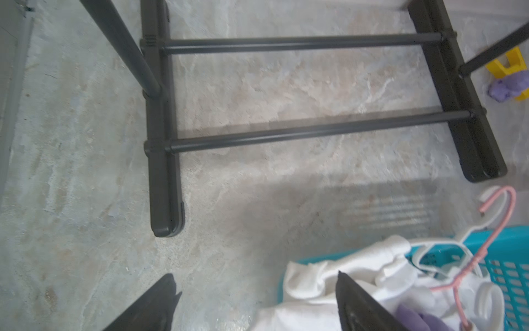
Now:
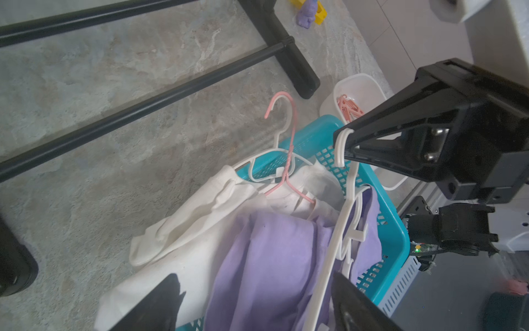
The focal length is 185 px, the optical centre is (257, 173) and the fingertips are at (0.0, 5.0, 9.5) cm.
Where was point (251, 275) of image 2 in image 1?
out of view
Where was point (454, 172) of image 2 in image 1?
out of view
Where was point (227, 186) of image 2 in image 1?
[397, 261]
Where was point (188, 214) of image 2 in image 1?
[349, 269]
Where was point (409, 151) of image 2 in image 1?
out of view
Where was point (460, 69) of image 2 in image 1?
out of view
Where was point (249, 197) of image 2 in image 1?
[414, 285]
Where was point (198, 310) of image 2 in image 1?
out of view
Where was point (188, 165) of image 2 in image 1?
[318, 197]
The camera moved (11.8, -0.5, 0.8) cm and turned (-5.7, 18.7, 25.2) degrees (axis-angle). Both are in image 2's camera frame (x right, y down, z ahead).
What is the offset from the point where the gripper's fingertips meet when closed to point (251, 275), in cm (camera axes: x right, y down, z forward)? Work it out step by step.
Same point in image 1: out of view, so can't triangulate
Estimated depth ≈ 15.7 cm
Right of the camera ≈ -0.4 cm
Down from the camera ≈ 8.1 cm
From the fingertips = (right, down, depth) - fingertips = (-0.4, 8.1, 15.7) - (0.0, 5.0, 9.5) = (-0.4, 3.1, 6.2) cm
Is that point where the fingertips would close? no
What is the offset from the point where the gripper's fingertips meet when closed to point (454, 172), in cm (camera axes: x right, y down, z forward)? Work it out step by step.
Same point in image 1: out of view, so can't triangulate
Estimated depth ≈ 13.1 cm
Right of the camera = (x - centre x) · depth / focal length = (454 - 257) · 13.1 / 185 = 13.9 cm
Down from the camera = (y - centre y) · depth / focal length = (172 - 173) · 13.1 / 185 = -0.1 cm
From the fingertips = (right, down, depth) - fingertips = (13.9, -0.1, 13.1) - (0.0, 5.0, 9.5) = (13.9, -5.1, 3.6) cm
Is that point where the fingertips would close? no
